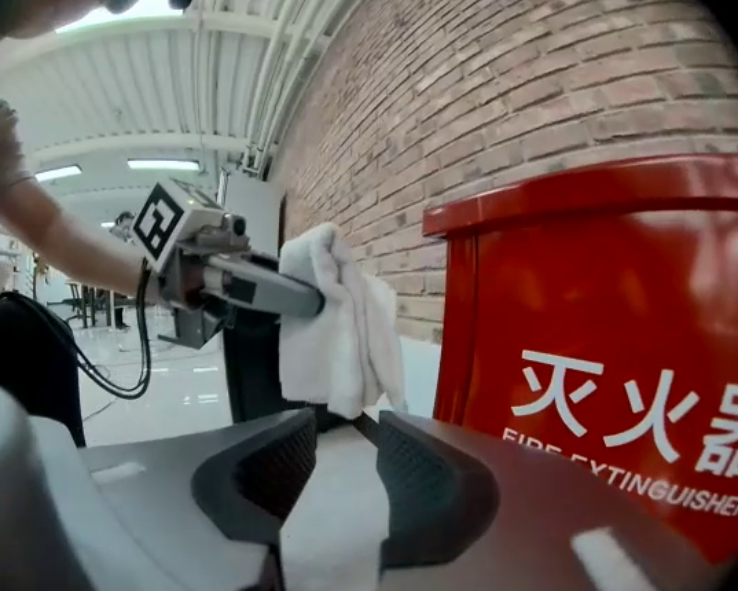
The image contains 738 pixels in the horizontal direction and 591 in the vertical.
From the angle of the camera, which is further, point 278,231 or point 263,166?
point 263,166

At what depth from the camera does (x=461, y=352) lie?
143mm

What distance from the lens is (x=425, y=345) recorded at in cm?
49.6

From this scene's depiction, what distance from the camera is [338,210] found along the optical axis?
2.964ft

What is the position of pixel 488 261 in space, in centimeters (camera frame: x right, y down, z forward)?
(7.9, -2.3, 12.9)

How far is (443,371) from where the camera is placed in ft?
0.504

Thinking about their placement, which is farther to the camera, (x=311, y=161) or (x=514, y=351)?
(x=311, y=161)

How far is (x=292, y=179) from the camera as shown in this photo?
1670mm

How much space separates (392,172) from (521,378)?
658 mm

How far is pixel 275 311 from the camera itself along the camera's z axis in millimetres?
161

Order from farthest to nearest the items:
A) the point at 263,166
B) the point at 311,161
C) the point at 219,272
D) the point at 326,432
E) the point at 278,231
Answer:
the point at 263,166 > the point at 278,231 > the point at 311,161 > the point at 326,432 > the point at 219,272

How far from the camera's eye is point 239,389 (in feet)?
1.488

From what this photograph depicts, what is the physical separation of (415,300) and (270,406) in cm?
50.0

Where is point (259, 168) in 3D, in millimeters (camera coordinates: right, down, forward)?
(-1706, -2071, 2801)

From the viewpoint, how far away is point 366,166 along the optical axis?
71.8 centimetres

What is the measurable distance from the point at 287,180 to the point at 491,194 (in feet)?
7.208

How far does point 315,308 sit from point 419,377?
39.7 centimetres
